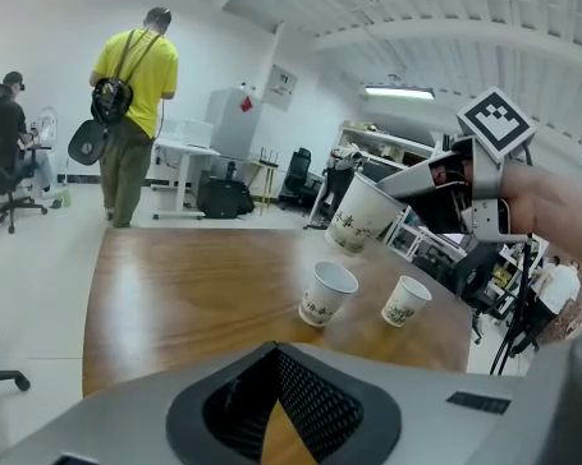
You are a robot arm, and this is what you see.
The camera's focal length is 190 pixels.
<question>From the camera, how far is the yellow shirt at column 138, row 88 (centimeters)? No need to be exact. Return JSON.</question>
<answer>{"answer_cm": 83}</answer>
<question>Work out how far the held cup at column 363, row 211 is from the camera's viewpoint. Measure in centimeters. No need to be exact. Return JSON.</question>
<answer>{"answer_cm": 21}</answer>
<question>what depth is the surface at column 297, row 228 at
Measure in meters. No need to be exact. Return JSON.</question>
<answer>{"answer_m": 2.85}</answer>
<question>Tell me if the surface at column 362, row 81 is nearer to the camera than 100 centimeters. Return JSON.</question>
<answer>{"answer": false}</answer>
